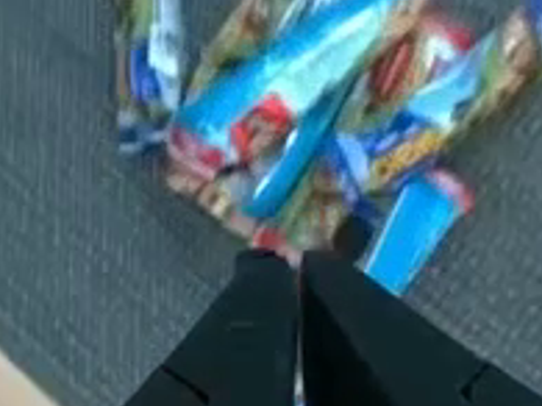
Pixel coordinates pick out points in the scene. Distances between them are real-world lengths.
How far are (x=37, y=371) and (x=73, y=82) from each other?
0.138 meters

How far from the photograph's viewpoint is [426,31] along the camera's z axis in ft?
1.326

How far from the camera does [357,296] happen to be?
0.091 metres

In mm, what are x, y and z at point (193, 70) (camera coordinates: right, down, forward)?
(-37, -63, 423)

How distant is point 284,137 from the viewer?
388 millimetres

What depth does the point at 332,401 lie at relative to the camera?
0.086 meters

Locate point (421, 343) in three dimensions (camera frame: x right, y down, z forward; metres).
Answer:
(0.013, 0.012, 0.080)

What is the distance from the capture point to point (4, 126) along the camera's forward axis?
0.436 meters

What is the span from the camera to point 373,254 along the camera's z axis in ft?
1.227

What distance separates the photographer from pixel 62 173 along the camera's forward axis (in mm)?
429

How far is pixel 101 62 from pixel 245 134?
0.102m

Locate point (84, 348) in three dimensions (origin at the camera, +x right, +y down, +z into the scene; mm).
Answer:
(-86, 66, 416)

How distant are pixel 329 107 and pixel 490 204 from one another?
83mm

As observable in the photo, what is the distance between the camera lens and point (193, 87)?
0.403m

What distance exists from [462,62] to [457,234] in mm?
75

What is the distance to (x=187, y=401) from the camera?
0.069 meters

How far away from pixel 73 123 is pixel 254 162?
0.327ft
